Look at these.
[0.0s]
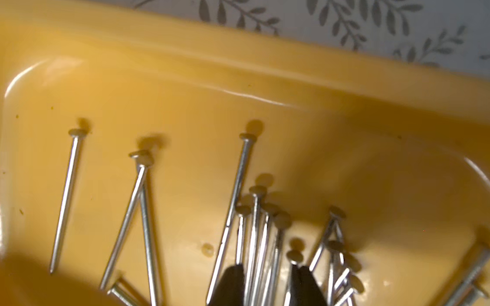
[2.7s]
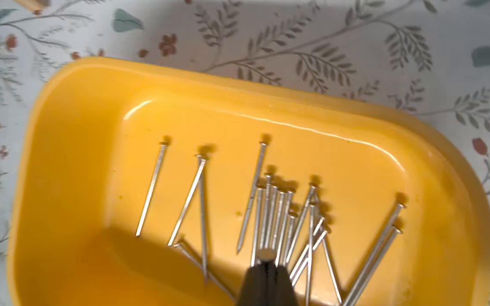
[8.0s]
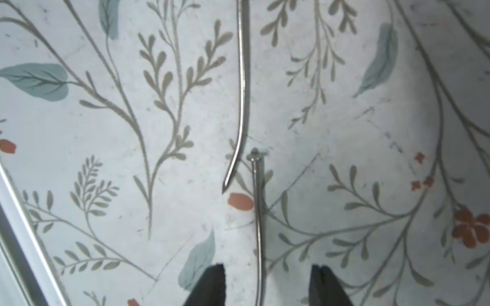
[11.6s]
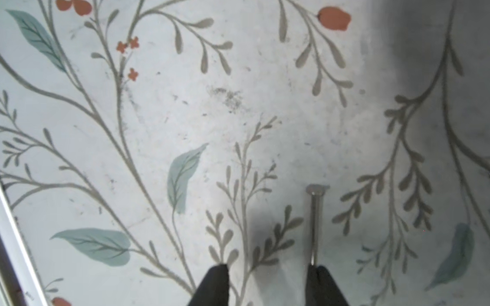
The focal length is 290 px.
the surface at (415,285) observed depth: 109mm
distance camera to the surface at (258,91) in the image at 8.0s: 112mm
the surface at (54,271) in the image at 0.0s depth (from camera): 163mm
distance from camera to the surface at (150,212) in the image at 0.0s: 138mm
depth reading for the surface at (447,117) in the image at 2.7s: 164mm
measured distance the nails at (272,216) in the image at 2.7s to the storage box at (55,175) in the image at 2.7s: 147mm
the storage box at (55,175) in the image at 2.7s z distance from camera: 211mm
